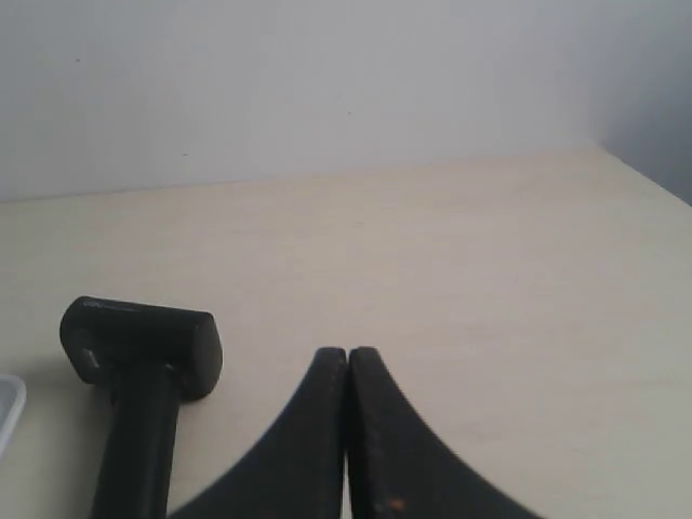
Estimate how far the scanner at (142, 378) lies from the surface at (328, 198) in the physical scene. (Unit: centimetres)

roughly 35.6 cm

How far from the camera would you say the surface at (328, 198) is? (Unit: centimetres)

roughly 64.4 cm

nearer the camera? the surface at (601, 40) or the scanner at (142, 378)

the scanner at (142, 378)

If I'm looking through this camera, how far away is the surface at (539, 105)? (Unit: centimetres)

roughly 68.7 cm

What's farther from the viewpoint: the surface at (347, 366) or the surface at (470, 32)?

the surface at (470, 32)

